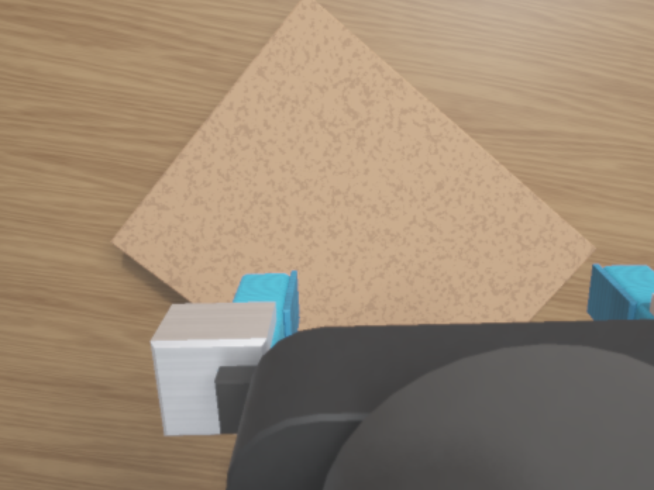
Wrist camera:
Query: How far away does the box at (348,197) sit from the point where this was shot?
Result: 26.6 cm
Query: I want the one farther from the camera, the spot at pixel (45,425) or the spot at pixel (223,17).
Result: the spot at pixel (45,425)
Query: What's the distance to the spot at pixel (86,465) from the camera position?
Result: 32.5 cm
